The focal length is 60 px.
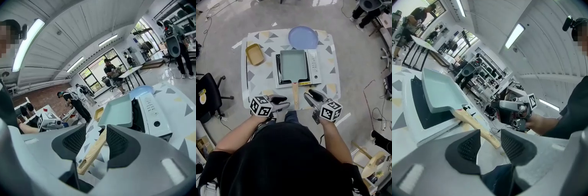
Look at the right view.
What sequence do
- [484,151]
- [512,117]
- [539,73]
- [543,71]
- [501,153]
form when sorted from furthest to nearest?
[539,73] > [543,71] > [501,153] > [484,151] > [512,117]

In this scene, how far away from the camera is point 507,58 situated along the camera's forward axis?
2983mm

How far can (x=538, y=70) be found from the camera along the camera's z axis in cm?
185.1

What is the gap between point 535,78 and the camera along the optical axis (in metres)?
2.25

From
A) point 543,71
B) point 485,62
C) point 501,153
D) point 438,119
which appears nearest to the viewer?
point 438,119

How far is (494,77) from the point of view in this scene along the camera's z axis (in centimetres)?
302.8

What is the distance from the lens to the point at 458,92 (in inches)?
10.37

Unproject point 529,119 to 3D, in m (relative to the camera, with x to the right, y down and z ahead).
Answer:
(0.166, 0.087, 0.216)

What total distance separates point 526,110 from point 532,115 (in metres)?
0.04

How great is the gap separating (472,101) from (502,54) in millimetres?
3013

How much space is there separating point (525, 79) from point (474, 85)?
294.4cm

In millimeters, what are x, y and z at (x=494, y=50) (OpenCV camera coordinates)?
(244, -2688, 2892)

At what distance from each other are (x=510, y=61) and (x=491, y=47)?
1.32 m

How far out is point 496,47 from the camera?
2786 mm

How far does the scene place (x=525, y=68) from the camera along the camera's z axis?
2541 mm

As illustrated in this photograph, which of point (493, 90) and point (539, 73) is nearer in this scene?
point (539, 73)

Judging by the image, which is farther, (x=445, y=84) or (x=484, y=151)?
(x=484, y=151)

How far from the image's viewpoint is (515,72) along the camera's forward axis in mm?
3360

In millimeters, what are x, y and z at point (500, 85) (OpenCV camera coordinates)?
(602, -721, 3445)

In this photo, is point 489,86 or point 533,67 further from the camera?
point 489,86

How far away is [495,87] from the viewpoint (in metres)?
3.15

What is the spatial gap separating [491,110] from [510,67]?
8.907 feet

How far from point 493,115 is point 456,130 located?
7.744 ft
